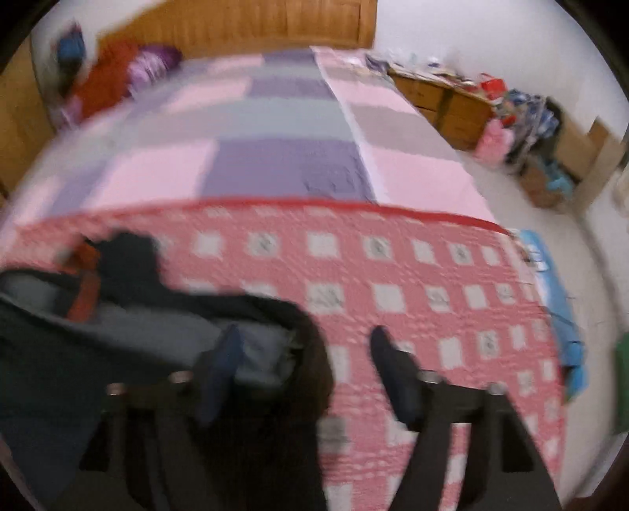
Give the depth of pixel [226, 243] relative to the camera. Use a full sentence.
The distance between the camera and pixel [226, 243] comes out to 12.6 inches.
Give the depth of pixel [448, 302] relative to the camera. Use a full sentence.
The distance between the camera and pixel [448, 302] comes out to 11.3 inches.
Give the depth of pixel [192, 392] relative to the camera. Use a full sentence.
The distance between the camera and pixel [192, 392] comes out to 2.7 inches.
Give the depth of pixel [330, 238] relative to the camera. Use a full sentence.
The distance between the camera and pixel [330, 238] comes out to 12.9 inches.
